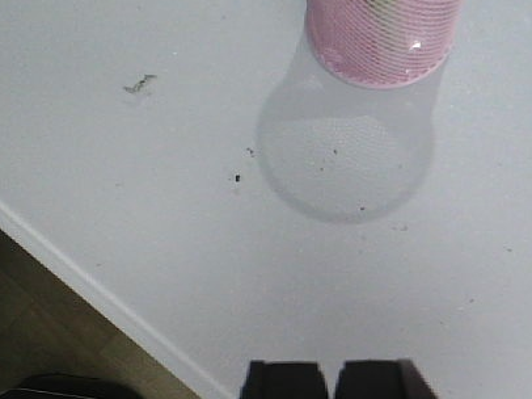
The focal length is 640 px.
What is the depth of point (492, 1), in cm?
36.3
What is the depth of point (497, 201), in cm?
32.7
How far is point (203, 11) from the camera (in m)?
0.358
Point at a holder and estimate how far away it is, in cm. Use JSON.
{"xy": [392, 11], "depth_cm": 28.1}
